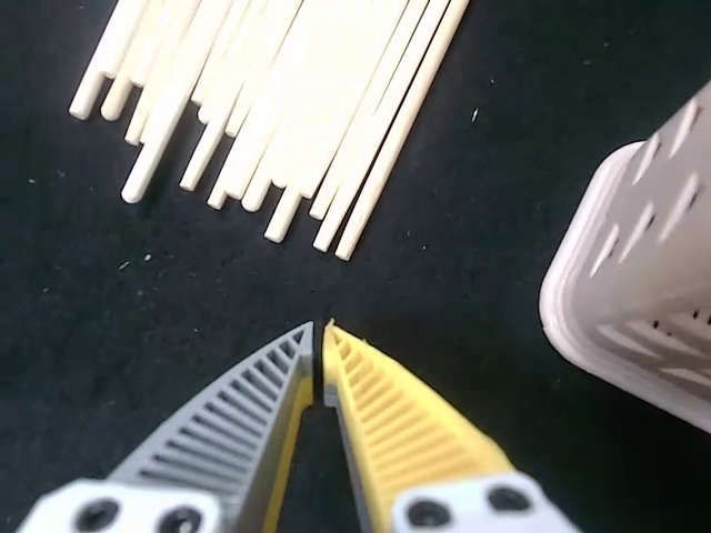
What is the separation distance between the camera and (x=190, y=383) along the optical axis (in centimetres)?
15.1

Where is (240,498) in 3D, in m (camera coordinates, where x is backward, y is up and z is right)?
(-0.078, -0.037, -0.016)

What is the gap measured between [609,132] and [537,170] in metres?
0.03

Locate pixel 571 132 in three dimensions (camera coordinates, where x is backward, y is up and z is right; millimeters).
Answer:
(-160, 40, 72)

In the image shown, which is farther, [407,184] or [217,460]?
[407,184]

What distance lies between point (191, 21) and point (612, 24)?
141mm

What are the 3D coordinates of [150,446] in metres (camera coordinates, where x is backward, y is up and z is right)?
(-0.089, -0.033, -0.034)

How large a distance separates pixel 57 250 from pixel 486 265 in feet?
0.44

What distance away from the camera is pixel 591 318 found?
0.422 ft

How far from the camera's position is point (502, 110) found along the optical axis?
163 mm

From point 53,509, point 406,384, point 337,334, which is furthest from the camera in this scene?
point 337,334

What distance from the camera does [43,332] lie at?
157mm

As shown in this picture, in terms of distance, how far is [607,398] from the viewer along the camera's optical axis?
0.469ft

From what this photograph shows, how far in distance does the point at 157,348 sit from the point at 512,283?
4.28 inches

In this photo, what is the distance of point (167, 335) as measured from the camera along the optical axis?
154mm

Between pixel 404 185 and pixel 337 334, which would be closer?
pixel 337 334

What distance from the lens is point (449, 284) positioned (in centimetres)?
15.2

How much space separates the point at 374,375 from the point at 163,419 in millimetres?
72

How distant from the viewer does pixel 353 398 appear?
0.11 m

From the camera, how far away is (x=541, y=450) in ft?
0.46

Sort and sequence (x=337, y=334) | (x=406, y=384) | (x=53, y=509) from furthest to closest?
(x=337, y=334)
(x=406, y=384)
(x=53, y=509)

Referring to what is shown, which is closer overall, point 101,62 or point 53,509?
point 53,509

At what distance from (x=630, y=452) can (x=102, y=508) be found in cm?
13.3
